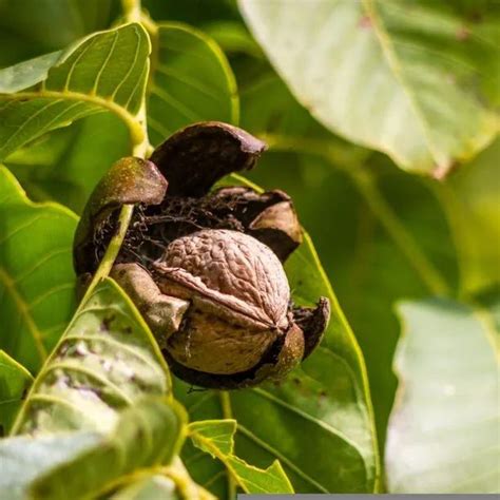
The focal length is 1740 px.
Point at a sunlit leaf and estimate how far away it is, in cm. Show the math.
Location: (95, 368)
Edge pixels: (39, 434), (139, 315)
Size in the image = √((139 − 39)² + (434 − 315)²) = 155 px
True size ≈ 3.2 cm
Distance from the camera = focal length × true size ÷ size in the image = 1740 × 3.2 ÷ 155 = 35.9 cm
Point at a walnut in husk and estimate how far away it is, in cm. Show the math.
Location: (206, 260)
Edge pixels: (153, 154), (269, 378)
Size in the image = √((269 − 153)² + (378 − 154)²) = 252 px
True size ≈ 5.6 cm
Distance from the camera = focal length × true size ÷ size in the image = 1740 × 5.6 ÷ 252 = 38.7 cm
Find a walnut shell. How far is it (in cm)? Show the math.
Location: (225, 300)
Edge pixels: (211, 230), (237, 371)
Size in the image = √((237 − 211)² + (371 − 230)²) = 143 px
True size ≈ 3.1 cm
Distance from the camera = focal length × true size ÷ size in the image = 1740 × 3.1 ÷ 143 = 37.7 cm
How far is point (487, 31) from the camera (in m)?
0.544
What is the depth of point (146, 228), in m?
0.393
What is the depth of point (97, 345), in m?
0.364
